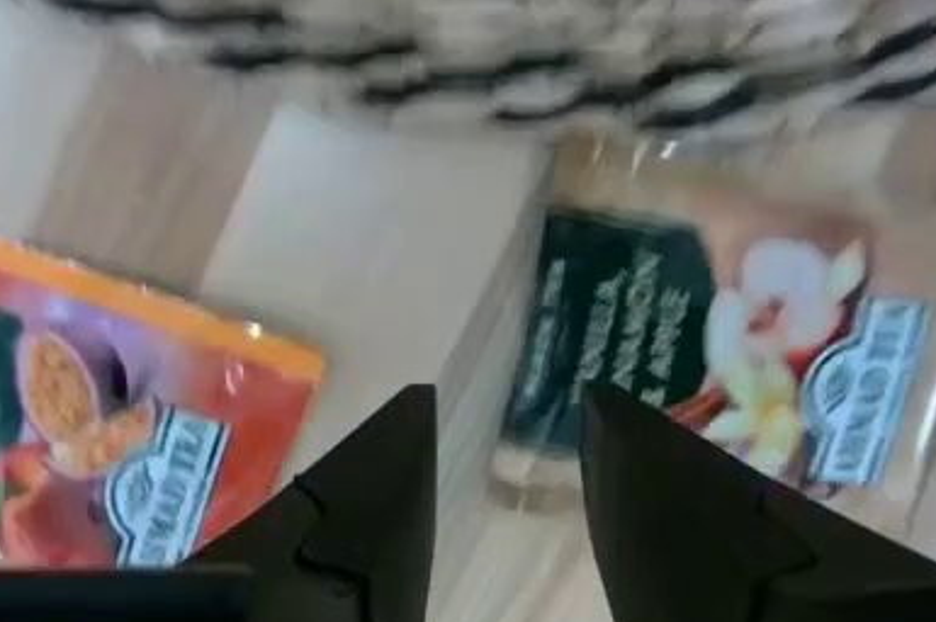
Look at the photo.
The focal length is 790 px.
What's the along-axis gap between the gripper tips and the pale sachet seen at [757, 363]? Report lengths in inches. roughly 1.0 inches
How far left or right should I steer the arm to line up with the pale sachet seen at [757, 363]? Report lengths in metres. 0.044 metres right
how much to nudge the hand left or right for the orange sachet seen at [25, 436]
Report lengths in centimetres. 8.2 centimetres left
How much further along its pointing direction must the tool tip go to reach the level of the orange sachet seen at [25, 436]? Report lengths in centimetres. roughly 2.1 centimetres
